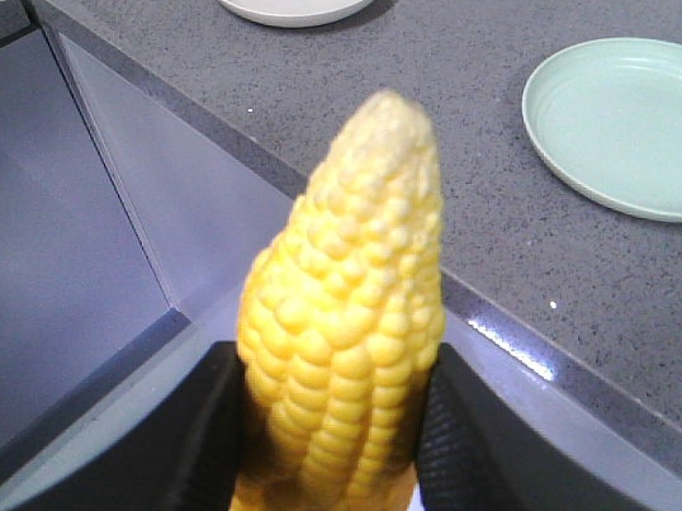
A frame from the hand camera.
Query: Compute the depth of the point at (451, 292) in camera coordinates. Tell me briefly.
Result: The camera sees the point at (451, 292) at a depth of 0.454 m.
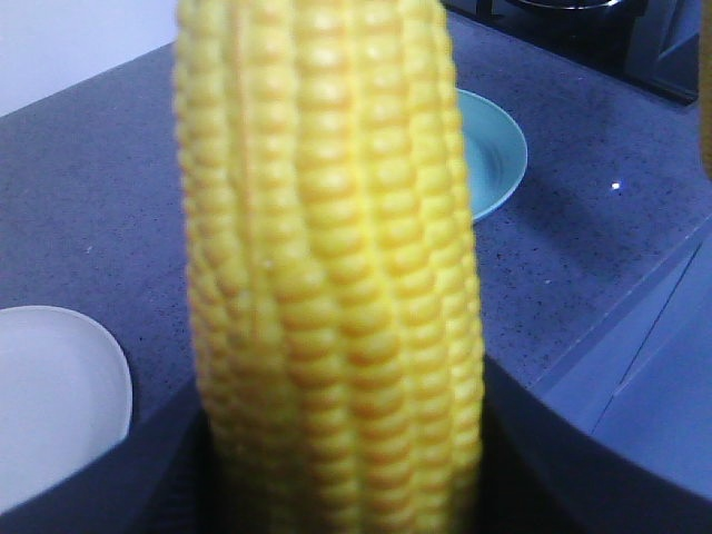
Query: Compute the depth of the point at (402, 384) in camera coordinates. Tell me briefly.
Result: The camera sees the point at (402, 384) at a depth of 0.083 m.
